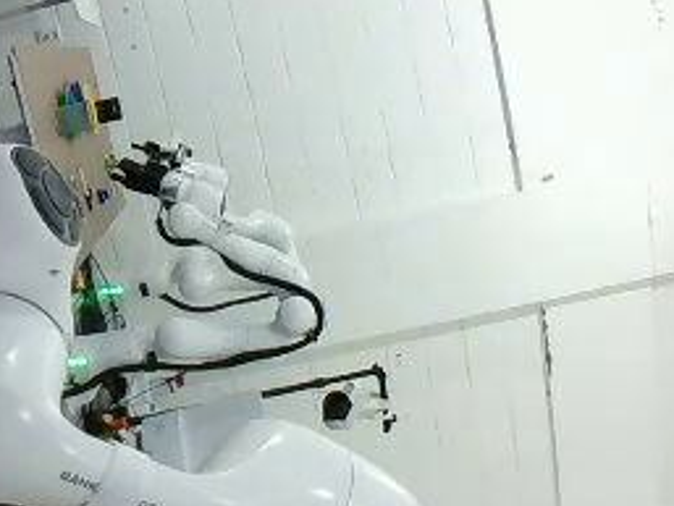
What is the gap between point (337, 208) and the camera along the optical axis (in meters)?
4.35

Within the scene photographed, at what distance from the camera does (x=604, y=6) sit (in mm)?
4263

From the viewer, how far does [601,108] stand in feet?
14.29

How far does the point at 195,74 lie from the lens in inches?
164.55

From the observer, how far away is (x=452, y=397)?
4560 mm

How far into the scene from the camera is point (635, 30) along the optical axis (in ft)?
14.09

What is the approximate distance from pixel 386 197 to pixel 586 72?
3.657ft

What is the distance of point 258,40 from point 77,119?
1.95 metres

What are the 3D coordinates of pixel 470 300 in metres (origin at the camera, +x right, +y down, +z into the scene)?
(0.637, 0.215, 4.480)

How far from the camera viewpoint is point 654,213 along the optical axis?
175.92 inches

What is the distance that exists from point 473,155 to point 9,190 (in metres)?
3.94

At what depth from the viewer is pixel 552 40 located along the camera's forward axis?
14.032 feet

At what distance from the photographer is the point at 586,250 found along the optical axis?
4478mm

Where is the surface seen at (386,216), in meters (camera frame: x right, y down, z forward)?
(0.233, -0.168, 4.369)

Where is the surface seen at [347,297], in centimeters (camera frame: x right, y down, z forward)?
(5.3, 20.4, 442.5)
